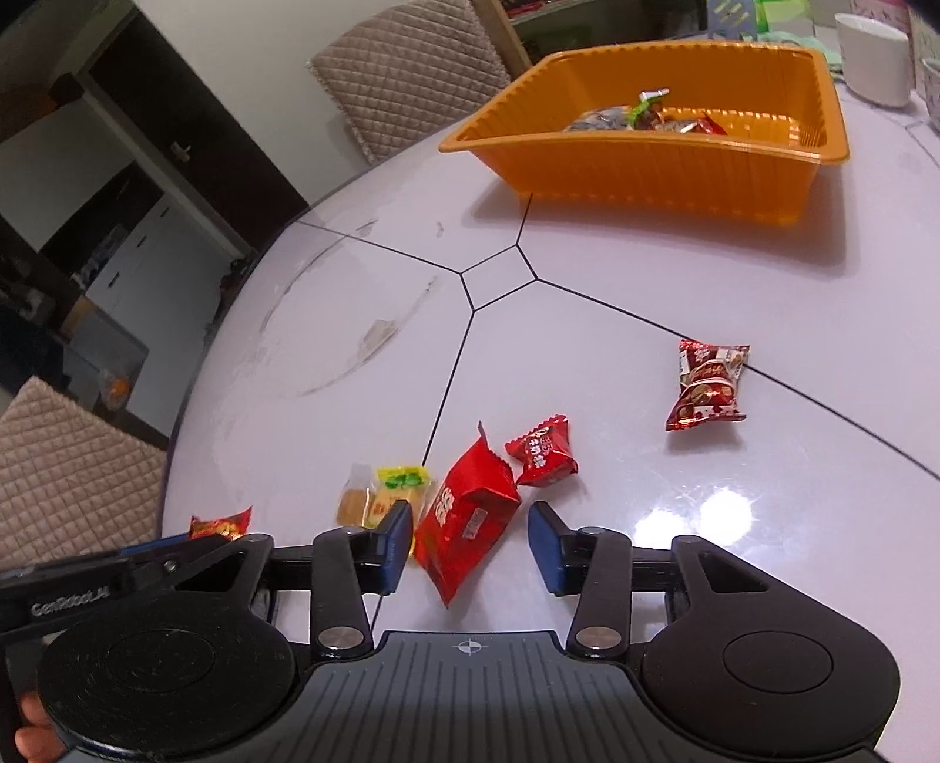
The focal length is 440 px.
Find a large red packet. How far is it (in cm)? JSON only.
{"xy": [477, 499], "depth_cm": 17.0}
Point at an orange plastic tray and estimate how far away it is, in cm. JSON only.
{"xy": [775, 101], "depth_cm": 23.7}
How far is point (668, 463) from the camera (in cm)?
17.4
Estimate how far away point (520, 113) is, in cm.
32.2
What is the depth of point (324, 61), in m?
0.807
